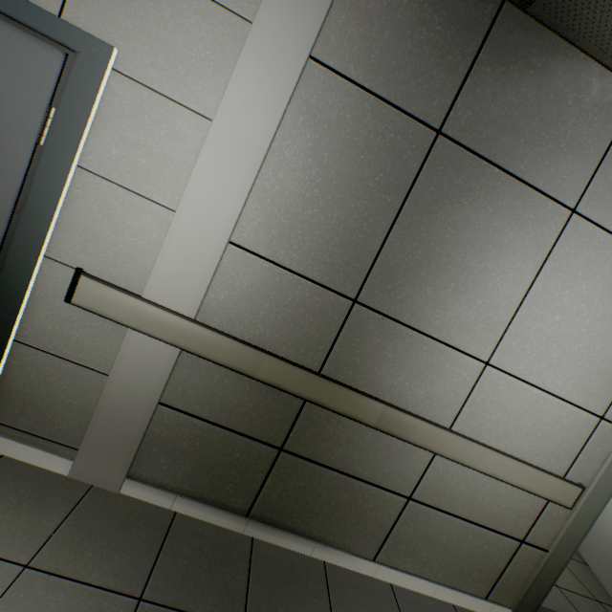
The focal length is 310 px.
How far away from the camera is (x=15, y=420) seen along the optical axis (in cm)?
170

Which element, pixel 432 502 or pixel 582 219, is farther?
pixel 432 502

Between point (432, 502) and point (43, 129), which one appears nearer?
point (43, 129)

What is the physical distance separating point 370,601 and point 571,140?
2929mm

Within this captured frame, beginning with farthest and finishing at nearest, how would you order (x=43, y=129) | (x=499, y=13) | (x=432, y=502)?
(x=432, y=502) → (x=499, y=13) → (x=43, y=129)

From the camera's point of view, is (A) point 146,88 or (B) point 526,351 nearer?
(A) point 146,88

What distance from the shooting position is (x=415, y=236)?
171 centimetres

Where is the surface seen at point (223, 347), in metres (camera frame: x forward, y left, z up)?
(1.67, 0.45, -0.23)

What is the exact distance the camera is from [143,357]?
167 cm

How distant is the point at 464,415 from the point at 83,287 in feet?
7.53

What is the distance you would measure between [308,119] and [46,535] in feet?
7.84

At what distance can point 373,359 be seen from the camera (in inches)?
71.3

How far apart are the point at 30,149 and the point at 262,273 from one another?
1.25 meters

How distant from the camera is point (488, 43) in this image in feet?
5.18

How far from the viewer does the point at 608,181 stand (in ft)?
5.73

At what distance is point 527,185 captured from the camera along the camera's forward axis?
1.71 m

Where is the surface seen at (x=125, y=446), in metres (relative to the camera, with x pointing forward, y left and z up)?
(1.75, 1.03, -0.80)

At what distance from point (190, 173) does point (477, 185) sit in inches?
60.8

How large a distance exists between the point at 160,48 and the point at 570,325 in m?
2.72

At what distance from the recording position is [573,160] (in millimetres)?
1712

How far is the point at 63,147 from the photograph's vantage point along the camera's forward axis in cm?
147

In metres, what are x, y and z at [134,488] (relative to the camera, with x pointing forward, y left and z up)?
(1.80, 1.01, -1.07)

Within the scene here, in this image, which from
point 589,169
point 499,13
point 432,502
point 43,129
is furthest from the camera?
point 432,502
